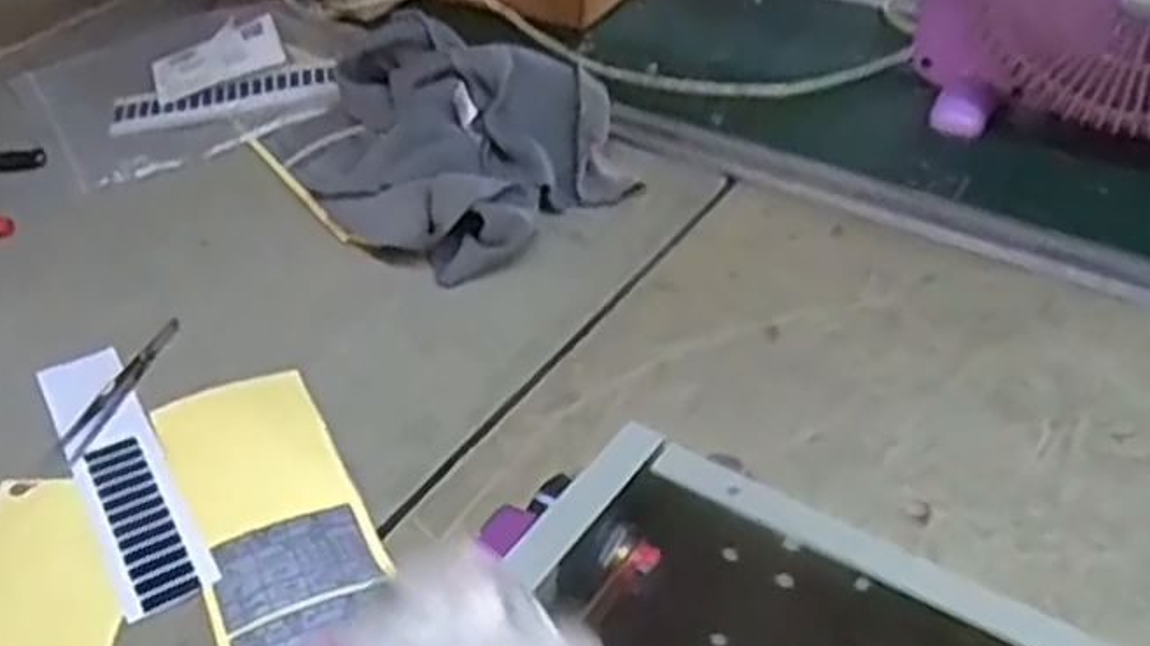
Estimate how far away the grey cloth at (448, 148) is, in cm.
80.2
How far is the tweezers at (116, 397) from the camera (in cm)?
64.2
